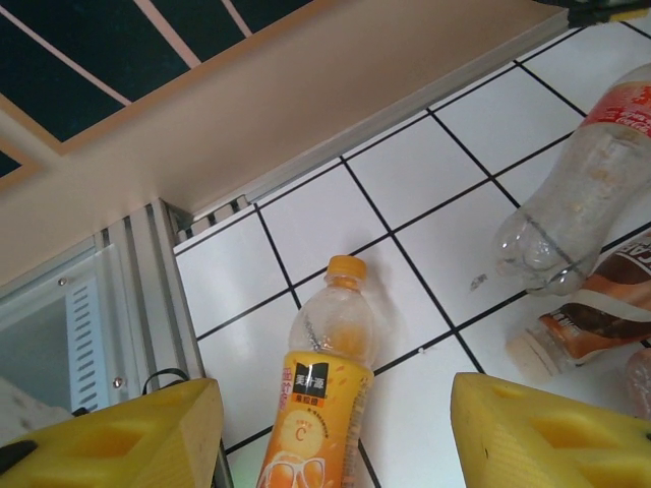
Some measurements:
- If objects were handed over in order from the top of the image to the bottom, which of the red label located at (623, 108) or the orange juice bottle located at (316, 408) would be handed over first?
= the red label
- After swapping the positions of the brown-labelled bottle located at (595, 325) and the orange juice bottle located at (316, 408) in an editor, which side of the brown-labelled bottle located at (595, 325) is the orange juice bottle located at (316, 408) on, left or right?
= right
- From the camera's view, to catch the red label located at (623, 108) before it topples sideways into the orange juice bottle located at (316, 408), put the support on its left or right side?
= left
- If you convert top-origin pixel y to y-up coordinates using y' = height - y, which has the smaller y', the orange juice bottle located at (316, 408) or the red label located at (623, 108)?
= the orange juice bottle
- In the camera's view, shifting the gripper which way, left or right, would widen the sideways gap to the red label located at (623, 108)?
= left
